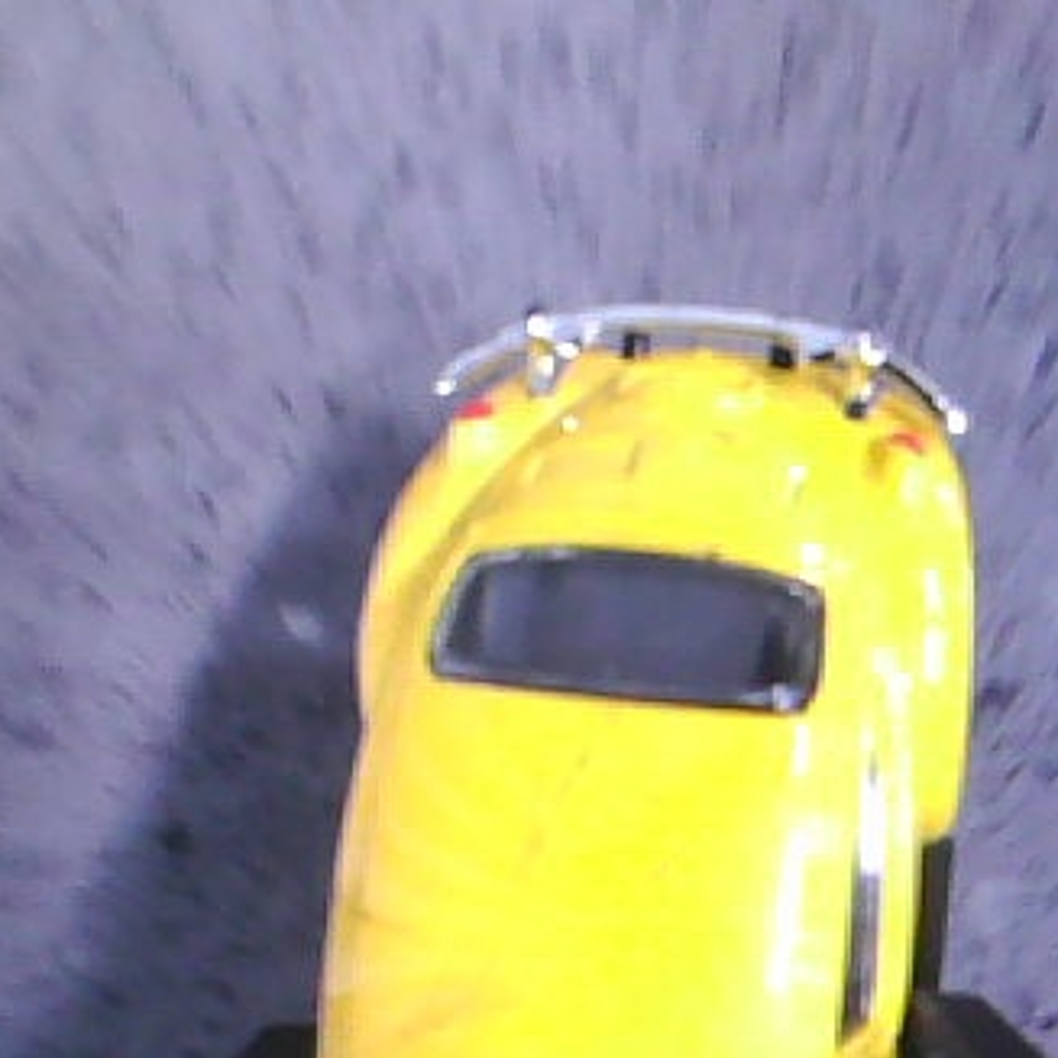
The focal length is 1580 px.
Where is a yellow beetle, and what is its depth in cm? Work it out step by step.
Pixel: (655, 791)
Endpoints: (331, 913), (921, 967)
Span in pixels = sqrt((921 - 331)^2 + (967 - 913)^2) = 592 px
Real span: about 4.1 cm
Depth = focal length * real span / span in pixels = 1580 * 4.1 / 592 = 10.9 cm
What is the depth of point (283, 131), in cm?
15.9
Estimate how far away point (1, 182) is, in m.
0.17
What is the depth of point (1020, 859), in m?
0.15
